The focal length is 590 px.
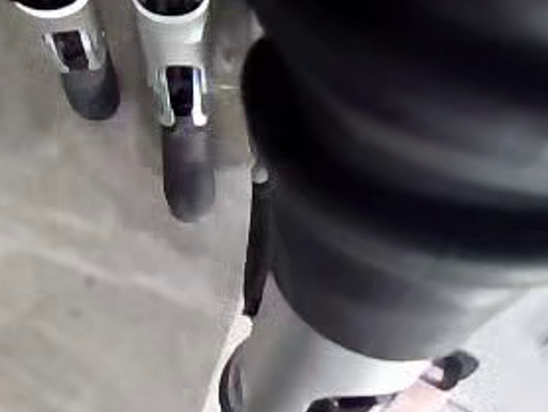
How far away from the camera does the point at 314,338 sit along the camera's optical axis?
0.384 ft

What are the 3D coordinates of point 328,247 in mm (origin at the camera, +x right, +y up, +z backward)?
(8, -7, -92)

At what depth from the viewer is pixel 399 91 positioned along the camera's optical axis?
7.2 centimetres

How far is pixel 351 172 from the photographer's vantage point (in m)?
0.084

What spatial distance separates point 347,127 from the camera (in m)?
0.080

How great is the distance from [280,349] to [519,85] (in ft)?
0.272

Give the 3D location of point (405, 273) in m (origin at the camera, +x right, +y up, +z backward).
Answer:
(0.020, -0.011, -0.090)

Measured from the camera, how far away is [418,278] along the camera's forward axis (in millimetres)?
91

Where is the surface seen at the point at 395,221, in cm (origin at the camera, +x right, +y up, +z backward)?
(1.7, -0.3, -8.5)

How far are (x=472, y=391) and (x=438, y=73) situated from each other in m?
0.905

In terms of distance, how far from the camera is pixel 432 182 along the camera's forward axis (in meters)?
0.080

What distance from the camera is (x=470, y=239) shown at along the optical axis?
0.084 m

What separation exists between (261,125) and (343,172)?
14mm

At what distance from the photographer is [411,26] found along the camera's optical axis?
0.225 ft

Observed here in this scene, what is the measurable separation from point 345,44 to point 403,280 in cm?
3.9

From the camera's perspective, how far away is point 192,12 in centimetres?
10.3

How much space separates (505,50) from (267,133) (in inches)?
1.36
